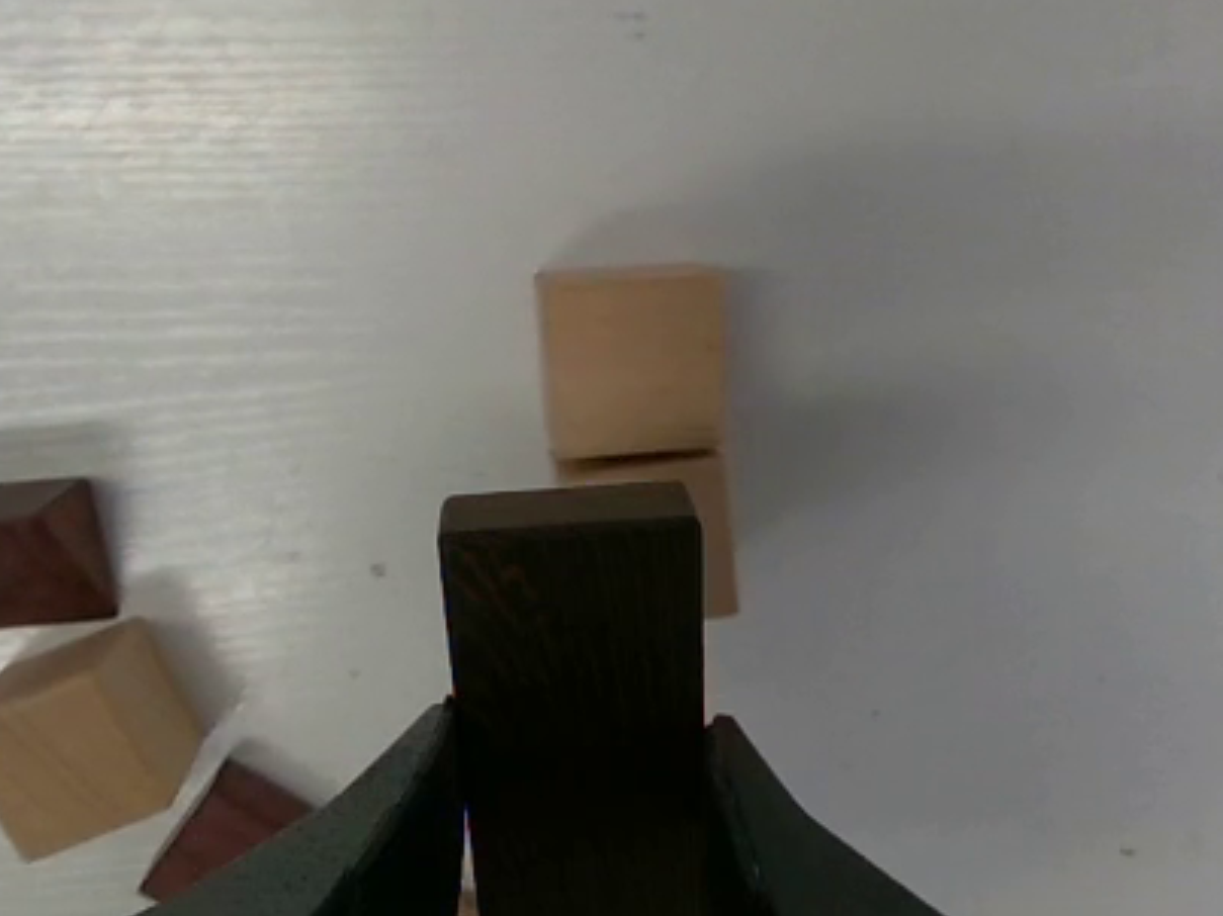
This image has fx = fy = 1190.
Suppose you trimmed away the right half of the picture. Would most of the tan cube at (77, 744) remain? yes
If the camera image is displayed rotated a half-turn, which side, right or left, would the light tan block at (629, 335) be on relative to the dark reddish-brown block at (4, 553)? left
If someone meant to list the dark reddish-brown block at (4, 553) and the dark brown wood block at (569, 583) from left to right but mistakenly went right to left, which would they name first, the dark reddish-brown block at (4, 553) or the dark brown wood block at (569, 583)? the dark brown wood block
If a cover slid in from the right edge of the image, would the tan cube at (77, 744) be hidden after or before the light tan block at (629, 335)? after
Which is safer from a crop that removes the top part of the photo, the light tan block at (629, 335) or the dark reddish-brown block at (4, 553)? the dark reddish-brown block
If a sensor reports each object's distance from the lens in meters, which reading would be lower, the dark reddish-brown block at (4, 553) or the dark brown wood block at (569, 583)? the dark brown wood block
